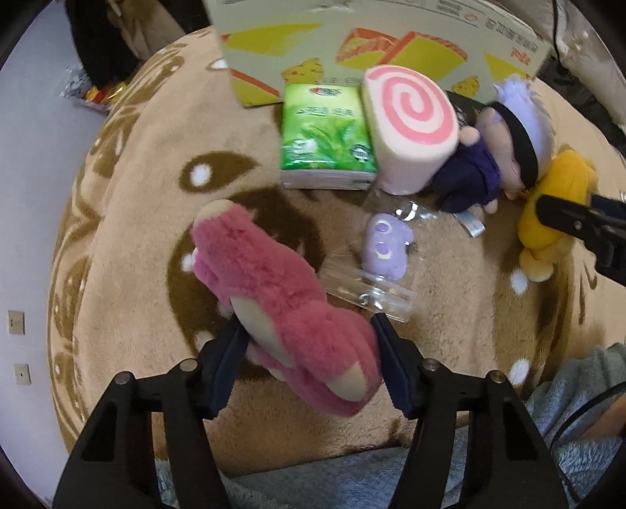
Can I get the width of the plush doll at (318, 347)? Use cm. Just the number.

3.7

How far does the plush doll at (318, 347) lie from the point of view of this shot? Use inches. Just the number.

3.1

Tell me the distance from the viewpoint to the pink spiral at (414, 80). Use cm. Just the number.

10.8

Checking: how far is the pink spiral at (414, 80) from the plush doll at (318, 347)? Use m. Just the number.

0.153

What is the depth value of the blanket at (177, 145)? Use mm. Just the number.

160

